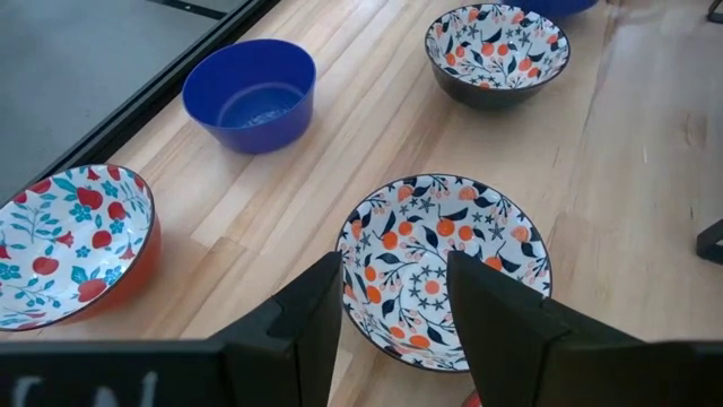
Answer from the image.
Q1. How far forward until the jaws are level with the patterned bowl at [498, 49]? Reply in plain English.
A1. Looks like 11.3 inches.

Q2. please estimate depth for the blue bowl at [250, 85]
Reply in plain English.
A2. 14.7 inches.

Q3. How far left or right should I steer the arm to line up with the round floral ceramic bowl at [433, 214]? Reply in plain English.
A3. I'd say 1.5 inches right.

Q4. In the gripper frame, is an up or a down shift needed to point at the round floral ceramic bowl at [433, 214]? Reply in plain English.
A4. You'd move down.

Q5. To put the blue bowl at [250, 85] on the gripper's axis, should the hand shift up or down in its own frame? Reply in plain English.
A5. Move up.

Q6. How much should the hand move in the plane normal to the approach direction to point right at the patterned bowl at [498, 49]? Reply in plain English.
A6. Shift 4.7 inches right and 3.1 inches up.

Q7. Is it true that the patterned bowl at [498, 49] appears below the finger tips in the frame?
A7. No.

